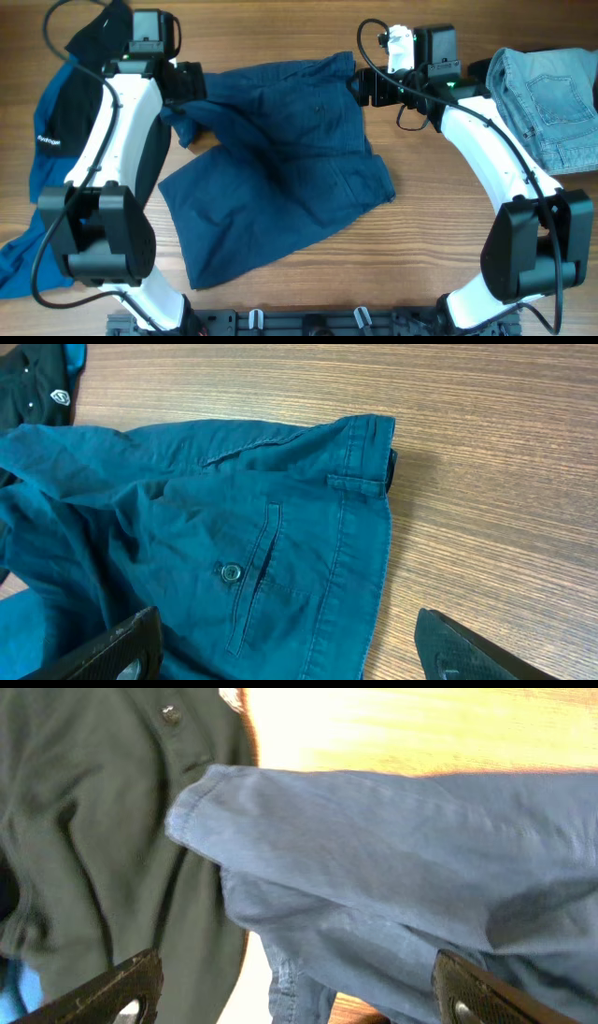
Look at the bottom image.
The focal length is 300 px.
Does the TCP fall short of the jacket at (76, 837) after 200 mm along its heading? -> no
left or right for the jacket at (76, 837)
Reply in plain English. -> Left.
